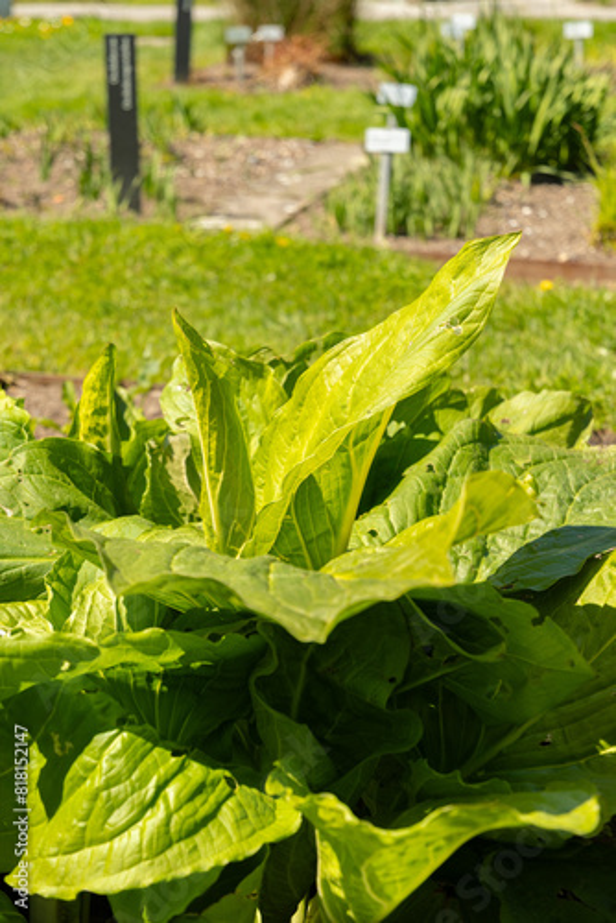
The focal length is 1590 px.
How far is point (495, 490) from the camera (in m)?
2.263
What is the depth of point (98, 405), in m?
2.644
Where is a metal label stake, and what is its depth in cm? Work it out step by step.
Position in the image: (122, 117)
Edges: (118, 35), (130, 207)
Size in pixels = sqrt((130 - 118)^2 + (207 - 35)^2) = 172 px
Real size: about 52.5 cm
Distance from the camera = focal length * real size / size in pixels = 1590 * 52.5 / 172 = 485.3 cm
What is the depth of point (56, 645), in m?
2.338
